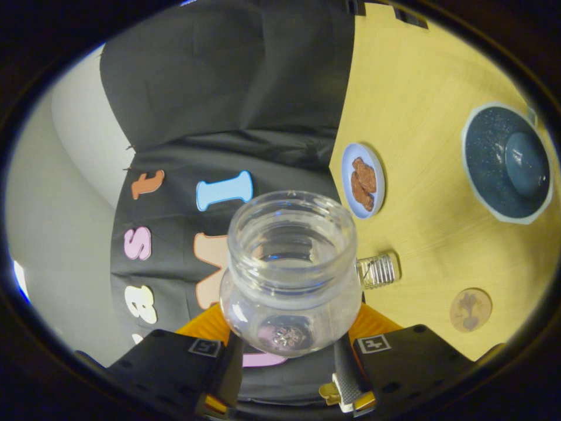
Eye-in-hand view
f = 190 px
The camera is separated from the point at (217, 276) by 69.9 centimetres.
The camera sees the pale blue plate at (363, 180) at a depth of 42.1 centimetres.
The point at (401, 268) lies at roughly 30.4 centimetres from the camera.
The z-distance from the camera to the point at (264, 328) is 8.2 centimetres.
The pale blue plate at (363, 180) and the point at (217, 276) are 65.1 centimetres apart.
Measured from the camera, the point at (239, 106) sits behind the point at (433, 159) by 75.0 centimetres.
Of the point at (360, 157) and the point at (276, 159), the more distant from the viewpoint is the point at (276, 159).
